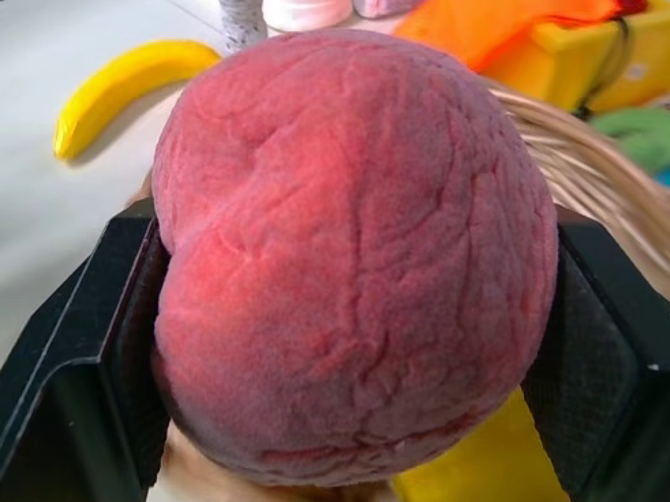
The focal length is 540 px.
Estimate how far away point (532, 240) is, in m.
0.066
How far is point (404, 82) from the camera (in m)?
0.066
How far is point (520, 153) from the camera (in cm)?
7.0
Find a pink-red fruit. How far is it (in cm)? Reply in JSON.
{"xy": [352, 254], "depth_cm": 5.8}
